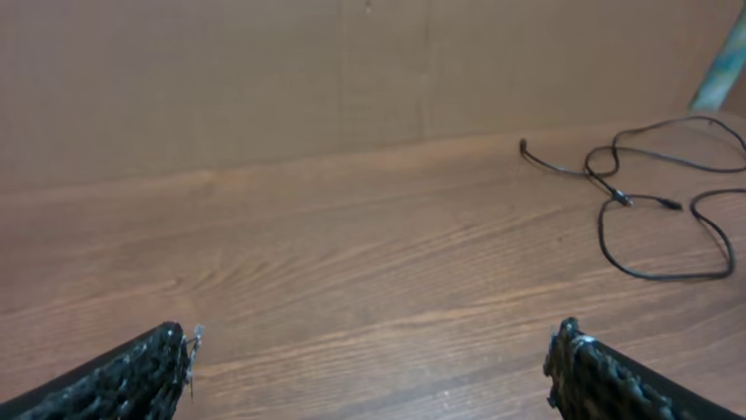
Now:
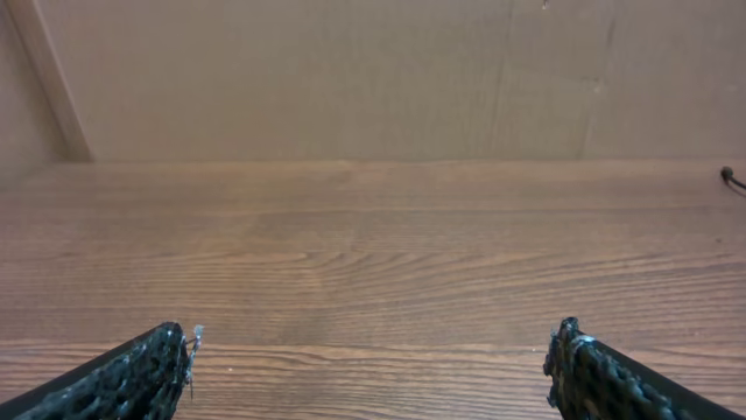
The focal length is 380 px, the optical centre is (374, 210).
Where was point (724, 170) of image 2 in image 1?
[521, 142]
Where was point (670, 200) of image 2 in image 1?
[484, 174]
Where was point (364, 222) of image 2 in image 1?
[229, 236]
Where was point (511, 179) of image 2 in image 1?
[362, 170]
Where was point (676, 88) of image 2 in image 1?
[484, 78]
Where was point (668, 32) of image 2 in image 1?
[470, 33]
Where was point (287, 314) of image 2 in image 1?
hidden
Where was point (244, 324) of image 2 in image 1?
hidden
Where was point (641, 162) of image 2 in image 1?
[466, 141]
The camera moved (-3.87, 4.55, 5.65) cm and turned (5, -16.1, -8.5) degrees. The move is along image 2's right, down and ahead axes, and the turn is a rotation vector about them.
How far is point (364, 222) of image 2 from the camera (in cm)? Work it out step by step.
In image 1: (229, 236)
Lens distortion: small
Without the rotation = (229, 236) rotated by (-5, 16.1, 8.5) degrees = (337, 254)
Parallax in y = 254 - 222 = 32 px
Pixels from centre = 254 - 210 = 44 px
Depth = (focal length * move down - pixels from centre * move ahead) / parallax = (380 * 4.55 - 44 * 5.65) / 32 = (1729 - 248.6) / 32 = 1480.4 / 32 = 46.3 cm
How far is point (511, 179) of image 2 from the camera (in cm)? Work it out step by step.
In image 1: (362, 170)
Lens distortion: small
Without the rotation = (362, 170) rotated by (-5, 16.1, 8.5) degrees = (474, 209)
Parallax in x = 474 - 511 = -37 px
Pixels from centre = 474 - 374 = 100 px
Depth = (focal length * move right - pixels from centre * move ahead) / parallax = (380 * (-3.87) - 100 * 5.65) / (-37) = (-1470.6 - 565) / (-37) = -2035.6 / (-37) = 55.0 cm
